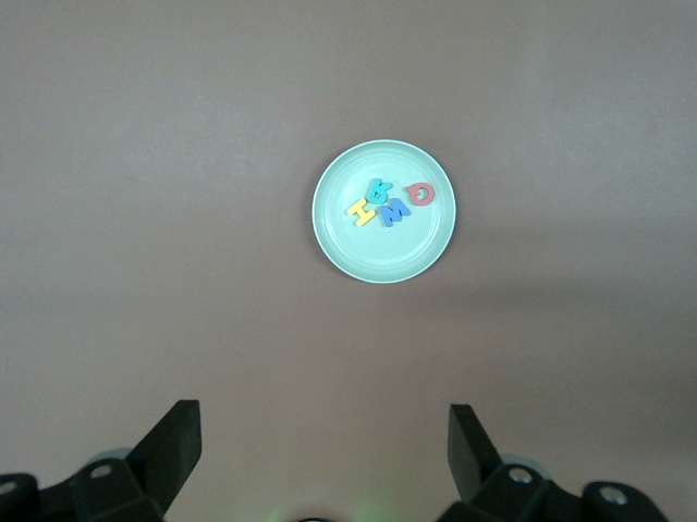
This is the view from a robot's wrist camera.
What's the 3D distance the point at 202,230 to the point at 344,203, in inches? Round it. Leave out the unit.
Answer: 8
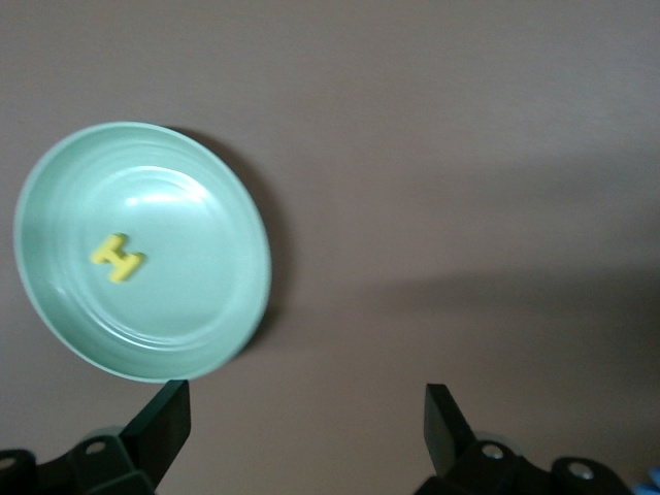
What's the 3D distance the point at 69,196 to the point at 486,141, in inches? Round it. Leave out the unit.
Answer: 12
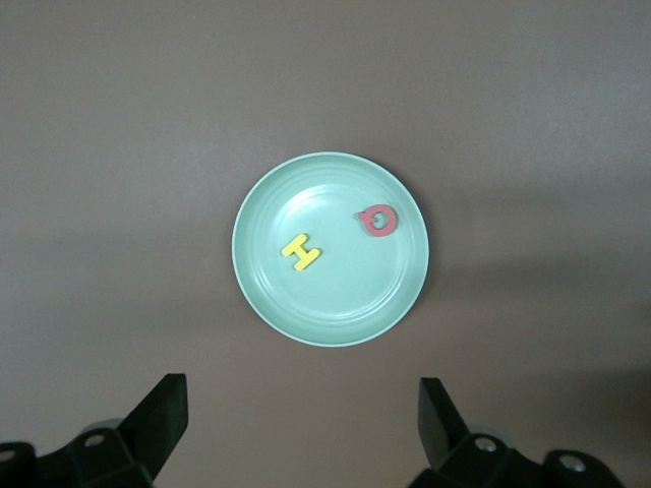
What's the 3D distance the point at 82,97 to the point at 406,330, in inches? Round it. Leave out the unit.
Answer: 17
